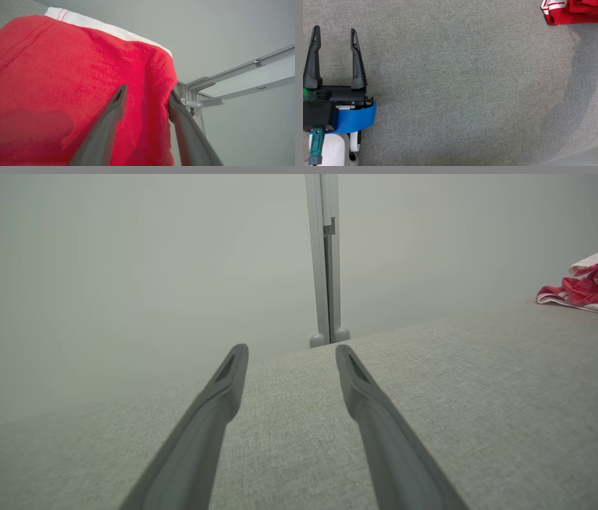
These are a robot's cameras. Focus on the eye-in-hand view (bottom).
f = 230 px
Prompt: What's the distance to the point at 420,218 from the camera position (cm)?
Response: 54.3 cm

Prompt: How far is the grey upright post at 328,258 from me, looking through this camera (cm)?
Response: 52.2 cm

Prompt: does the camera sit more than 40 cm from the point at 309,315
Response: Yes

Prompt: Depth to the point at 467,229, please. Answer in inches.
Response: 23.2 in

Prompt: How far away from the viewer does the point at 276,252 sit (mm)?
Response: 481 mm

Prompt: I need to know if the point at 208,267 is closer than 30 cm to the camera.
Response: No

